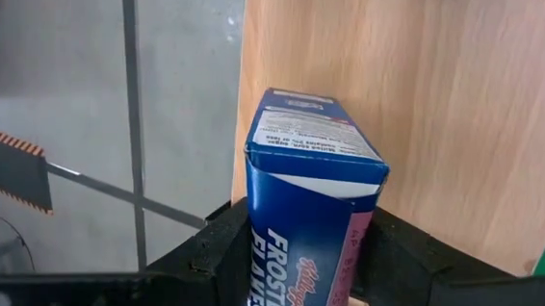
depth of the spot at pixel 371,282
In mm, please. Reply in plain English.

The distance between the lens and the spot at pixel 371,282 is 84 mm.

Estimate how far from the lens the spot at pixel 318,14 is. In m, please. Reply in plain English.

The z-distance from the camera to the spot at pixel 318,14 is 0.175 m.

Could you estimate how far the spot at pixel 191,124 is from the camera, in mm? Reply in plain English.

Looking through the camera, the spot at pixel 191,124 is about 1414 mm away.

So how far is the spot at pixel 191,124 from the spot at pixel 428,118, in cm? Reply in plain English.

A straight line from the spot at pixel 191,124 to the spot at pixel 428,118 would be 133.2 cm long.

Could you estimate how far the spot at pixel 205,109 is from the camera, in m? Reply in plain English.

The spot at pixel 205,109 is at a depth of 1.361 m.

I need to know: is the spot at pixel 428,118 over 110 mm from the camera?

yep

